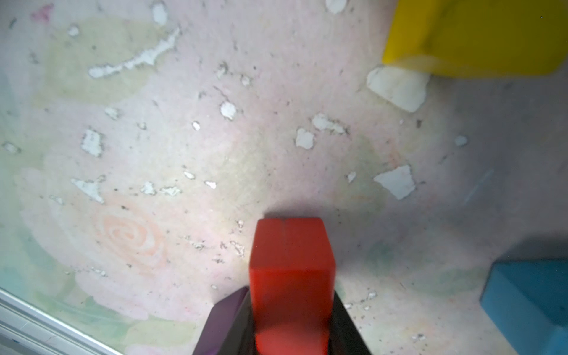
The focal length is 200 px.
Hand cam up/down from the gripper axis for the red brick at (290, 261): Up.
